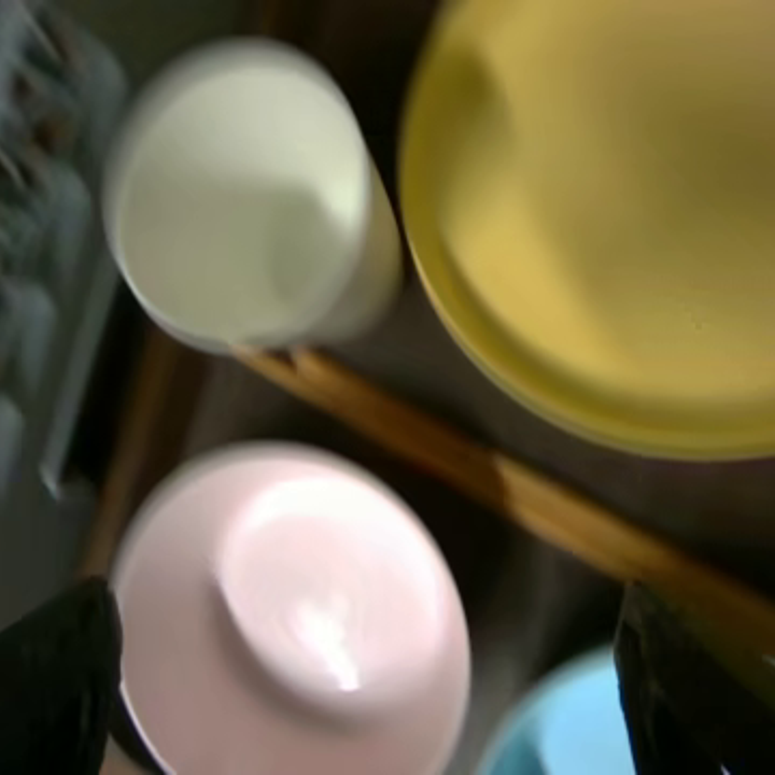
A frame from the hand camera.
lateral delta fingertips to the wooden chopstick at column 627, row 552
(Unit: cm) A rough figure will do.
9 to the right
How much more forward travel do the fingers need to be level with the wooden chopstick at column 627, row 552 in cm? A rough figure will do. Number only.
12
